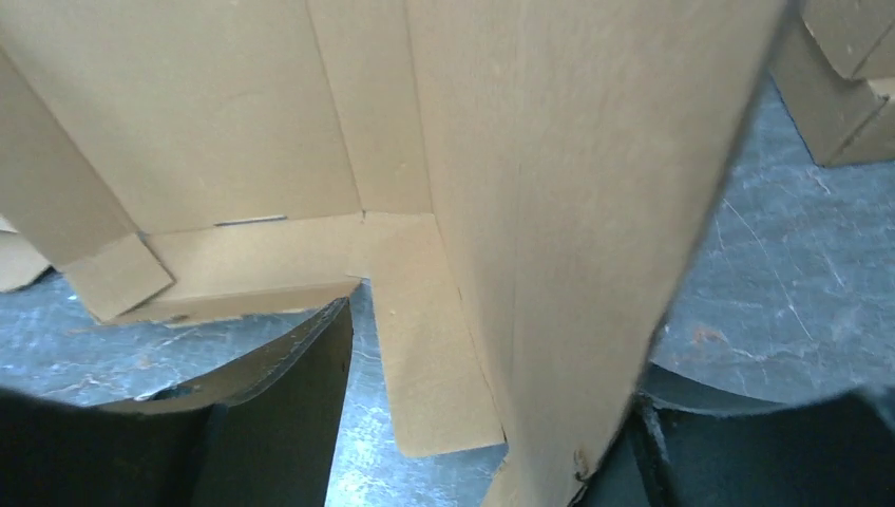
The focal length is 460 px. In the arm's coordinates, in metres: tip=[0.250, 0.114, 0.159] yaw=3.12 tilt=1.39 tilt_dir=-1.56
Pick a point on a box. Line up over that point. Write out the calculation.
Box: pixel (265, 150)
Going straight down, the gripper lands at: (482, 387)
Gap right in the image ≈ -0.134 m
Gap up in the image ≈ 0.150 m
Image right, in the arm's axes = (cos(yaw), sin(yaw)) = (cos(3.12), sin(3.12)) = (-1.000, 0.022)
Image up, in the arm's axes = (-sin(yaw), cos(yaw)) = (-0.022, -1.000)
Move = gap right × image right + gap up × image up = -0.134 × (-1.000, 0.022) + 0.150 × (-0.022, -1.000) = (0.131, -0.153) m
Goal = tip + move = (0.250, 0.114) + (0.131, -0.153) = (0.381, -0.039) m
Distance to move = √(0.131² + (-0.153)²) = 0.201 m
Lined up to begin with (within 0.02 m)? 0.201 ≥ 0.02, so no
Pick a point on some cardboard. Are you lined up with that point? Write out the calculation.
Cardboard: pixel (850, 25)
Going straight down, the gripper lands at: (482, 387)
Gap right in the image ≈ 0.222 m
Gap up in the image ≈ 0.181 m
Image right, in the arm's axes = (cos(yaw), sin(yaw)) = (cos(3.12), sin(3.12)) = (-1.000, 0.022)
Image up, in the arm's axes = (-sin(yaw), cos(yaw)) = (-0.022, -1.000)
Move = gap right × image right + gap up × image up = 0.222 × (-1.000, 0.022) + 0.181 × (-0.022, -1.000) = (-0.226, -0.176) m
Goal = tip + move = (0.250, 0.114) + (-0.226, -0.176) = (0.024, -0.062) m
Distance to move = √((-0.226)² + (-0.176)²) = 0.286 m
Lined up (within 0.02 m)? 0.286 ≥ 0.02, so no
